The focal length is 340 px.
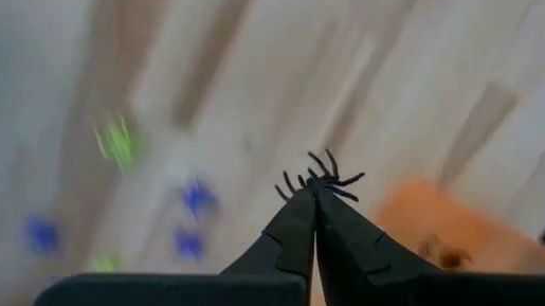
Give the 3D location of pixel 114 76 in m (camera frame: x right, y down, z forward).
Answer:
(-0.101, -0.049, 0.222)

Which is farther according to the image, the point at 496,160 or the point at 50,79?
the point at 496,160

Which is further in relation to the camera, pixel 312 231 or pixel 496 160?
pixel 496 160

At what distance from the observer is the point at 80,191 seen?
0.244 m

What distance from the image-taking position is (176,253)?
0.881 ft

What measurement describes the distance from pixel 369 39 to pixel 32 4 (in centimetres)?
21.1

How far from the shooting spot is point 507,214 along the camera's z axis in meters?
0.291

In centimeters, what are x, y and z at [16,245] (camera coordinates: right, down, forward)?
(-18.4, 6.6, 25.2)

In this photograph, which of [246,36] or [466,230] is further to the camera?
[466,230]

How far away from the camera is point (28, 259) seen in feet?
0.842

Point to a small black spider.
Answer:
(327, 179)

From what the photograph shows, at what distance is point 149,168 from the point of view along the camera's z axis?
244 mm

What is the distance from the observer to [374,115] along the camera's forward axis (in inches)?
9.82

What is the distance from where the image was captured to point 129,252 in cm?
26.4

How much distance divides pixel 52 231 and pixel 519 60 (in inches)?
14.41

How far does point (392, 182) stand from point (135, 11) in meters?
0.218

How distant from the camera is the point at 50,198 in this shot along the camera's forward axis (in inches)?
9.59

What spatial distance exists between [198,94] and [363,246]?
0.607ft
